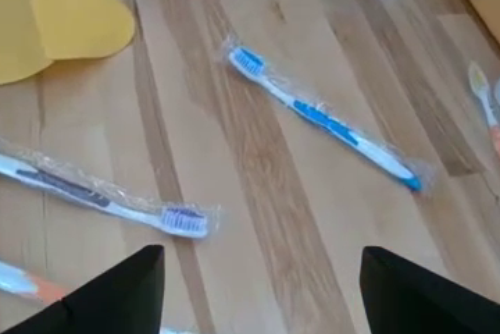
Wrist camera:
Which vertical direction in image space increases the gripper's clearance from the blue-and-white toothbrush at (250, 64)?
down
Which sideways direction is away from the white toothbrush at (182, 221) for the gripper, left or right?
right
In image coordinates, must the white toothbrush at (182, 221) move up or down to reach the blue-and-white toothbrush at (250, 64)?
up
